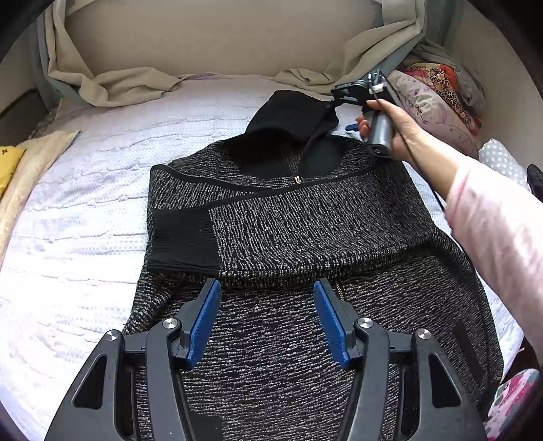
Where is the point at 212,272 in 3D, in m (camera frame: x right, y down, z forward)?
(-0.049, 0.039, 0.189)

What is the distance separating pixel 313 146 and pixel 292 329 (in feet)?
0.983

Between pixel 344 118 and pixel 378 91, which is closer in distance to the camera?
pixel 378 91

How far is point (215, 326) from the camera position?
0.177 metres

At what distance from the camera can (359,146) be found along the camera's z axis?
329mm

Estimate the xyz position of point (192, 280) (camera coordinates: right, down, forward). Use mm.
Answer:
(-71, 47, 189)

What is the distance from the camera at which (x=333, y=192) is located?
0.284 m

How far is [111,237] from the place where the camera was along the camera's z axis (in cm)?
22.2

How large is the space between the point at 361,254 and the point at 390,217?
0.314ft

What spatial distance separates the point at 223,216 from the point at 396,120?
0.278 m

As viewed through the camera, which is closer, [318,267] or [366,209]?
[318,267]

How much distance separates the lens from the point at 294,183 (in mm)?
312

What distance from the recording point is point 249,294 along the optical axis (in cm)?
19.9

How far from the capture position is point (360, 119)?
0.930 feet

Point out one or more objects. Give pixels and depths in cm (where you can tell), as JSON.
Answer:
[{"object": "yellow cushion", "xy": [8, 166]}, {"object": "white bed", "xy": [85, 210]}, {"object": "floral quilt", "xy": [438, 105]}, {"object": "black-and-grey knit hooded jacket", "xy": [305, 231], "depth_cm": 24.9}, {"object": "beige headboard", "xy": [221, 37]}, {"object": "black cuff", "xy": [183, 241], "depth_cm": 20.6}]

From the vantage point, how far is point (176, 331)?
0.068 m

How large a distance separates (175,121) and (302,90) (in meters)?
0.451

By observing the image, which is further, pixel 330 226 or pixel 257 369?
pixel 330 226
